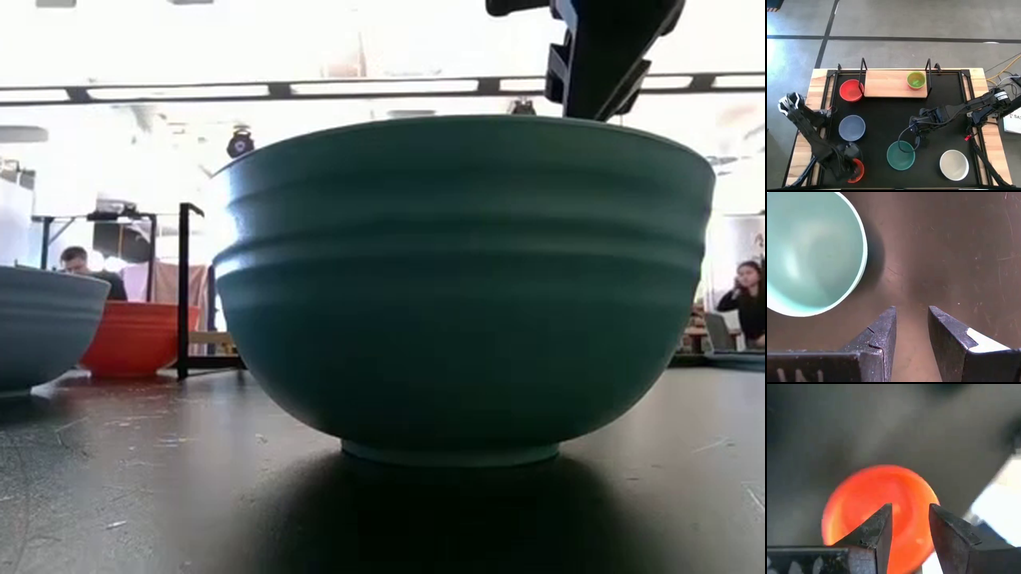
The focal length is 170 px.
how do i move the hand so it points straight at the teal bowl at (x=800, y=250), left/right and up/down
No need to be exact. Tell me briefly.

About 0.16 m to the left and 0.02 m up.

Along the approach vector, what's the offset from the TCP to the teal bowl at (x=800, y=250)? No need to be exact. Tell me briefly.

0.16 m forward.

